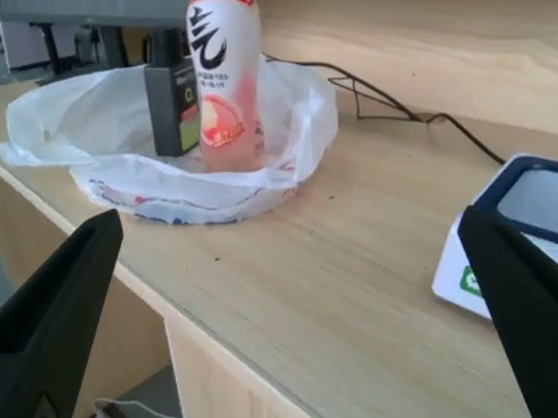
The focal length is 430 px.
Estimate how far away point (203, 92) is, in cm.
41.2
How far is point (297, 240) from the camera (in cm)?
38.8
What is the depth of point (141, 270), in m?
0.351
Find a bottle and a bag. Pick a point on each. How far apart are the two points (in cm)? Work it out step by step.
Bottle: pixel (171, 72), depth ≈ 46.8 cm
Bag: pixel (79, 121), depth ≈ 50.0 cm
Gap across the image ≈ 12.2 cm
Depth gap = 50.0 − 46.8 = 3.2 cm
Total distance = √(gap across the image² + depth gap²) = √(12.2² + 3.2²) = 12.6 cm
